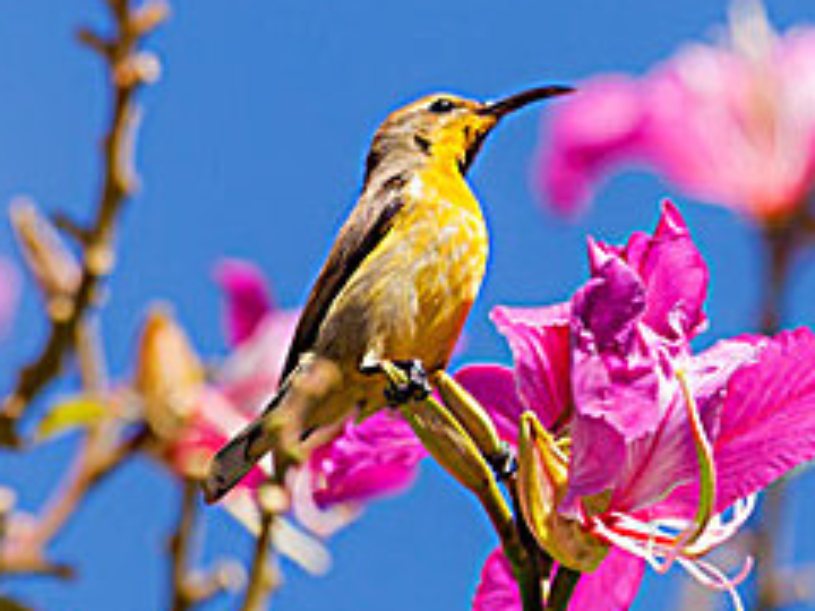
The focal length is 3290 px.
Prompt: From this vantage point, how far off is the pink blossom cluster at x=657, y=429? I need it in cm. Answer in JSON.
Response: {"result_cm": 60.2}

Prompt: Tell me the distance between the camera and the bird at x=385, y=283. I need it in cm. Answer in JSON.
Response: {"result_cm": 66.0}

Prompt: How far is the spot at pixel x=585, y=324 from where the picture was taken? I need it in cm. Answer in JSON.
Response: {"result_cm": 58.7}

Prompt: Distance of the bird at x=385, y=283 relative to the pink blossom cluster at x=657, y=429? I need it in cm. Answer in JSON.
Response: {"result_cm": 8.0}

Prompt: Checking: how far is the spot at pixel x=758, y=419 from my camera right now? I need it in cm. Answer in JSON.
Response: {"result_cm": 61.1}

